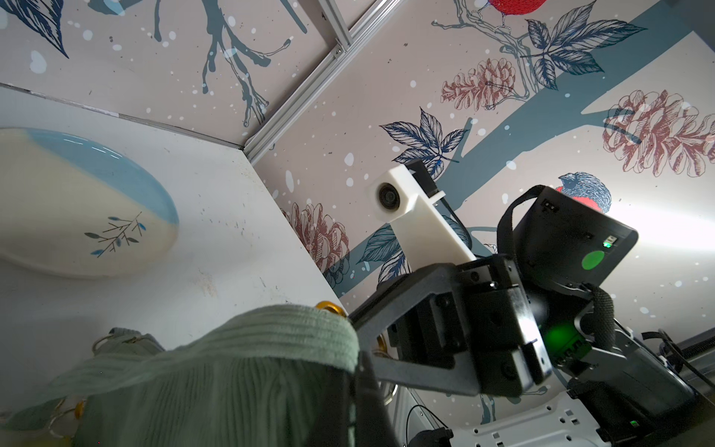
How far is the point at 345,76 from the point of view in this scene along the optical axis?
0.719 metres

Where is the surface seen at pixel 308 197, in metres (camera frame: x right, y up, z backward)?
(-0.137, 0.060, -0.778)

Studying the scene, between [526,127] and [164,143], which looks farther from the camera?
[526,127]

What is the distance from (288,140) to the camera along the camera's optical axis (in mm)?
787

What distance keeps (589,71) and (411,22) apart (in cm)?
42.4

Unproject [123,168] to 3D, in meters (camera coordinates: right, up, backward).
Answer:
(-0.349, 0.070, -0.381)

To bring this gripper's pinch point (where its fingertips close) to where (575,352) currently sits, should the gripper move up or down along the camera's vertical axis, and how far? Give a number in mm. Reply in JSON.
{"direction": "down", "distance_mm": 49}

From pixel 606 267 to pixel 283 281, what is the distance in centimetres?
50.3

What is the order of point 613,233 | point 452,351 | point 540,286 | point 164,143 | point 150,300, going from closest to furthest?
point 452,351, point 613,233, point 540,286, point 150,300, point 164,143

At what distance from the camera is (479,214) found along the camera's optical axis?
64.2cm

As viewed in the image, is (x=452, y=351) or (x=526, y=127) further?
(x=526, y=127)

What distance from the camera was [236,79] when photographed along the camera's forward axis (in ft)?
2.043

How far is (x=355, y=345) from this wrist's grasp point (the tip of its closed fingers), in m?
0.009

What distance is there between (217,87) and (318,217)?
0.404 m

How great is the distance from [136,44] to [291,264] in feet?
1.581

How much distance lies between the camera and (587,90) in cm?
55.9

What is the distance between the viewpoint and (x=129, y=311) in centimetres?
29.0

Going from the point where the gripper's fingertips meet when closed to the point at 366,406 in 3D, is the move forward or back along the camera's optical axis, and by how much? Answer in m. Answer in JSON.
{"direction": "back", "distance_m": 0.028}

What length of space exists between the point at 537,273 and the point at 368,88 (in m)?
0.644

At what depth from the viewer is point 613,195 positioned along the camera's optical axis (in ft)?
1.838

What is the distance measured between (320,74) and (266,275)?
0.544 meters

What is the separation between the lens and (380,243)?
0.723m

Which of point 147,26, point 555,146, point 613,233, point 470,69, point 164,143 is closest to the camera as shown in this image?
point 613,233

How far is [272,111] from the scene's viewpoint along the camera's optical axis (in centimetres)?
79.1

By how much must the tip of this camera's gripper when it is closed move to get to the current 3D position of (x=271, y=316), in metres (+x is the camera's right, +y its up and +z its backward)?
(-0.031, 0.016, 0.000)

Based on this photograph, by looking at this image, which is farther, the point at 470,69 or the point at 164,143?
the point at 470,69

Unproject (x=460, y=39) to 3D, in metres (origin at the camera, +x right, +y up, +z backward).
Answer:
(0.269, 0.416, -0.624)
